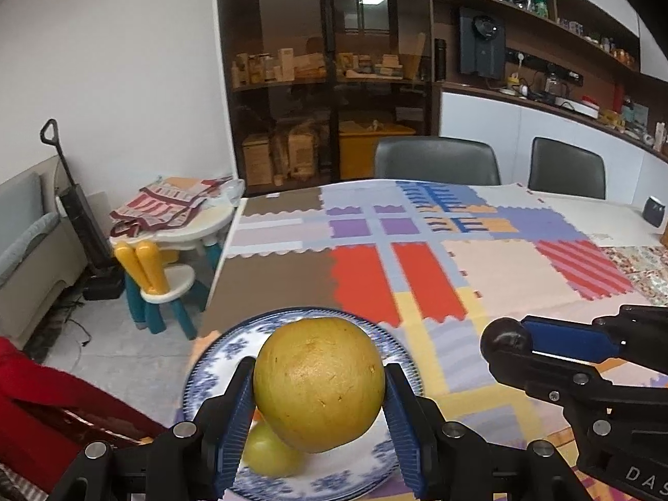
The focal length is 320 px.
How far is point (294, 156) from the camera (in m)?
1.30
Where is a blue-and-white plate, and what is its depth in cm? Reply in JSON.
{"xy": [358, 488], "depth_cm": 19.5}
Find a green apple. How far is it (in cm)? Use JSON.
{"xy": [271, 449], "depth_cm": 19.3}
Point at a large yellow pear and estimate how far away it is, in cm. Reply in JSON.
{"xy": [318, 384], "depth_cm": 9.4}
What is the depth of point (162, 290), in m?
1.19
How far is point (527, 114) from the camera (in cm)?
97.0
